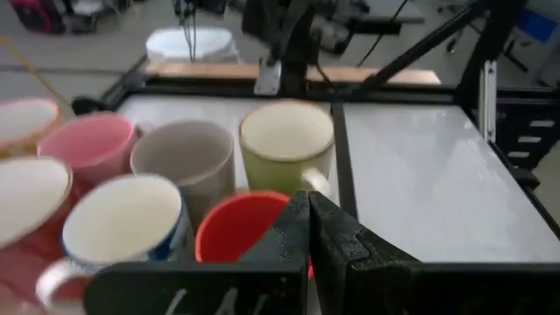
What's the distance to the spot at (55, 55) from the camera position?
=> About 262 cm from the camera.
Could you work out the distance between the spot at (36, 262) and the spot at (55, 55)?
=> Roughly 327 cm.
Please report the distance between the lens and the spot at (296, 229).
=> The spot at (296, 229) sits about 7 cm away.
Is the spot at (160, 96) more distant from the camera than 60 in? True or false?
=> false
